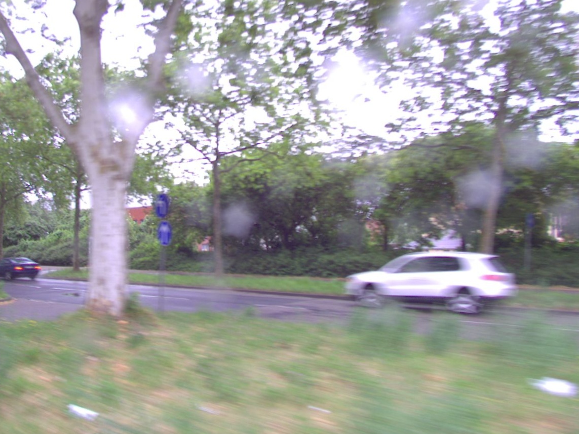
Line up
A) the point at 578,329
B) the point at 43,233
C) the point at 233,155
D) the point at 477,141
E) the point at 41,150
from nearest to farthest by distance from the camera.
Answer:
the point at 578,329 < the point at 477,141 < the point at 233,155 < the point at 41,150 < the point at 43,233

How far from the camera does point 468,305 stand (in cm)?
1392

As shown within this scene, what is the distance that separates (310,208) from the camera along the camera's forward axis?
3282 cm

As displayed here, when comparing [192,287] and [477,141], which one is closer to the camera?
[477,141]

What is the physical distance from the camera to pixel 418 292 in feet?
47.7

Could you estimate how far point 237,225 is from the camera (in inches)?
1179

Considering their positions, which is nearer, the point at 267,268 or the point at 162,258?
the point at 162,258

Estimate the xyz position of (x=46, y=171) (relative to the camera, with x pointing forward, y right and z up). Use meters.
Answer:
(34.31, -17.32, 3.17)

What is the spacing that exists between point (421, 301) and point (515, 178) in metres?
10.4

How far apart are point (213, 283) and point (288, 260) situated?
678cm

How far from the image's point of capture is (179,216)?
33.4m

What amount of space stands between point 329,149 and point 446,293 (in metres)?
8.50

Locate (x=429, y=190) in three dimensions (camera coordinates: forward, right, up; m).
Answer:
(23.21, 6.00, 1.10)

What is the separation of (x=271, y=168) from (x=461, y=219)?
10.2 meters

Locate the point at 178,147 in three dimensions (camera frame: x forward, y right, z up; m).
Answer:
(24.86, -5.55, 3.36)

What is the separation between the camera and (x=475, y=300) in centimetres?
1378

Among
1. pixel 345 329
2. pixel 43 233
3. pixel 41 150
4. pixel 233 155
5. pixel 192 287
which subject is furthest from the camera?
pixel 43 233

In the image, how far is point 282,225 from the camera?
110 feet

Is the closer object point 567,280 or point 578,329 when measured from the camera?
point 578,329

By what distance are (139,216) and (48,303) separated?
41058mm

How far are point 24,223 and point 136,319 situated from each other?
4709cm

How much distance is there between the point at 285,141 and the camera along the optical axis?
2387 centimetres

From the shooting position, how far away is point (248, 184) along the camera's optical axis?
28189 millimetres
